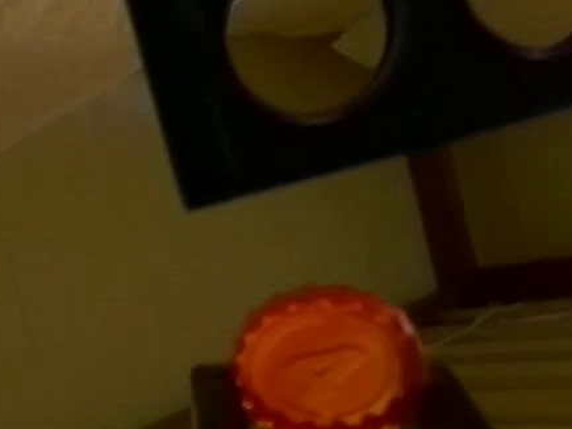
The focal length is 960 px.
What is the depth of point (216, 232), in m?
1.728
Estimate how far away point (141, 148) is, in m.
1.633
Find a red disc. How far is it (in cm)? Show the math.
Position in the image: (326, 345)
Opposite edges: (234, 367), (424, 367)
Size in pixels = 424 − 234 = 190 px
Real size ≈ 3.1 cm
Distance from the camera = focal length × real size / size in pixels = 960 × 3.1 / 190 = 15.7 cm
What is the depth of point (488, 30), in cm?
13.9
